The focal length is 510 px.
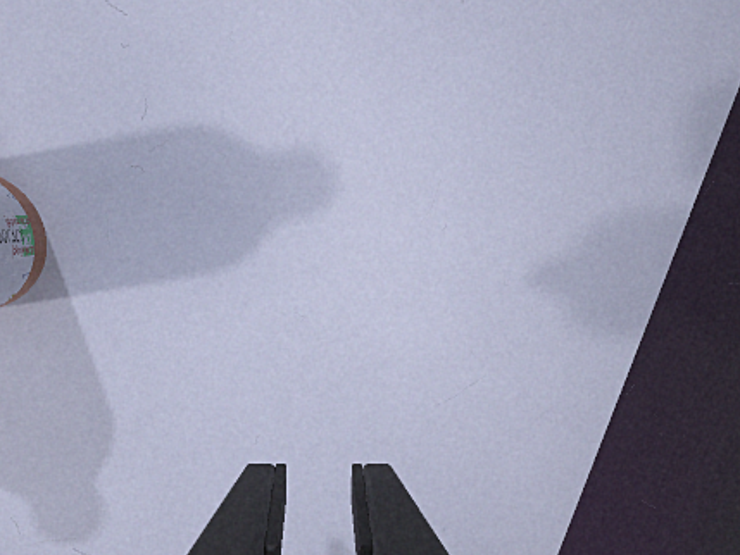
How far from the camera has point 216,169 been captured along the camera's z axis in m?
0.240

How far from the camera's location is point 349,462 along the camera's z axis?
0.897 feet

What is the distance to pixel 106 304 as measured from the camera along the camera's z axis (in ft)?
0.765

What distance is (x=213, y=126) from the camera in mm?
238

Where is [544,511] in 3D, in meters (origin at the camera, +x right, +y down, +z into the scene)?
(0.104, 0.141, 0.308)

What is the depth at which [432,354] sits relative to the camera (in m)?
0.278

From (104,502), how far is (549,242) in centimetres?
27.3

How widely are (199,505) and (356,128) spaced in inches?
8.34

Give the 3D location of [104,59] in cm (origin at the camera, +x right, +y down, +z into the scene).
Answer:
(-12.0, -9.8, 22.3)

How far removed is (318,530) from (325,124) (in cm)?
21.7

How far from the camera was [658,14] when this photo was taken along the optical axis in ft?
0.947

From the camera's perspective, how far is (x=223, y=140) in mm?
239

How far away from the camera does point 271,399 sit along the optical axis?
259 millimetres

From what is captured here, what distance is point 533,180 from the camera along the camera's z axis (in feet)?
0.924

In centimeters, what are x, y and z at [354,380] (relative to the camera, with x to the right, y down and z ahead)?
(-0.9, 5.5, 26.9)
